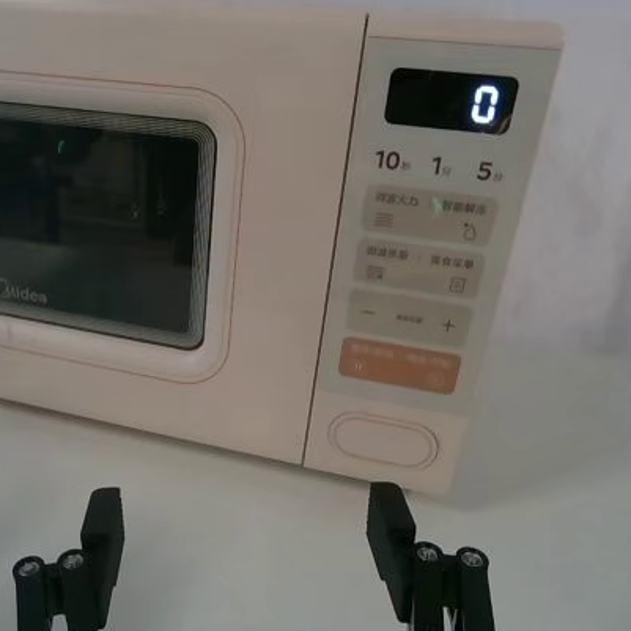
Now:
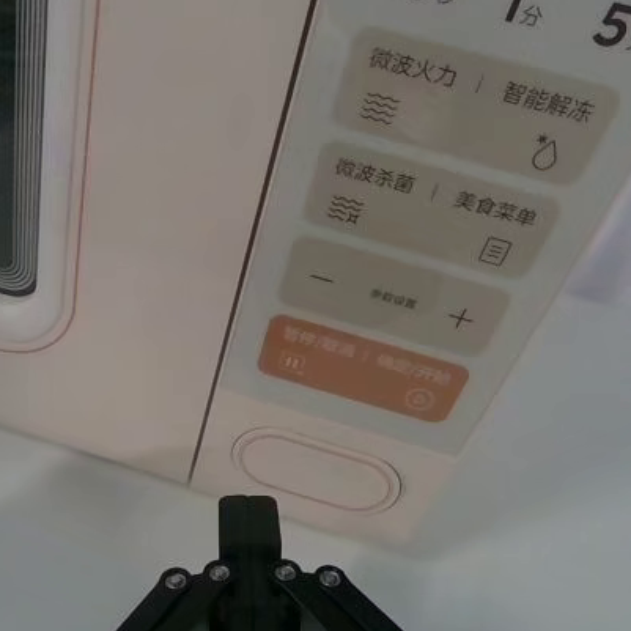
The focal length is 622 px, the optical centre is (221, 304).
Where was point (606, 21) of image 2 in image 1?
[481, 169]
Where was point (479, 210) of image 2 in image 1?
[443, 264]
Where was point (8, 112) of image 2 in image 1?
[193, 244]
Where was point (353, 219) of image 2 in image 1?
[379, 277]
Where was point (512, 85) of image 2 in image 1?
[445, 202]
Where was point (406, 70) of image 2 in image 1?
[393, 200]
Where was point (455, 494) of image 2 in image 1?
[488, 475]
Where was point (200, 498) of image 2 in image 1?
[310, 474]
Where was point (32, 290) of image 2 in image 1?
[200, 344]
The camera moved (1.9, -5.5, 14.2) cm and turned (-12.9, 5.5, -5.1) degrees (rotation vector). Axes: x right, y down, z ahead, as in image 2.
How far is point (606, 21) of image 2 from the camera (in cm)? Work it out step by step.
In image 1: (481, 169)
Lens distortion: small
Corrected for the turn = (481, 169) rotated by (12.9, -5.5, 5.1) degrees = (447, 43)
Shift in x = 447 − 606 = -159 px
Pixels from centre = 447 − 221 = 226 px
Depth = (focal length × move right − pixels from centre × move ahead) / shift = (622 × 1.9 − 226 × 14.2) / (-159) = (1181.8 − 3209.2) / (-159) = -2027.4 / (-159) = 12.8 cm
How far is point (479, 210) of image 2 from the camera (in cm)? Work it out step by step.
In image 1: (443, 264)
Lens distortion: small
Corrected for the turn = (443, 264) rotated by (12.9, -5.5, 5.1) degrees = (393, 140)
Shift in x = 393 − 479 = -86 px
Pixels from centre = 393 − 221 = 172 px
Depth = (focal length × move right − pixels from centre × move ahead) / shift = (622 × 1.9 − 172 × 14.2) / (-86) = (1181.8 − 2442.4) / (-86) = -1260.6 / (-86) = 14.7 cm
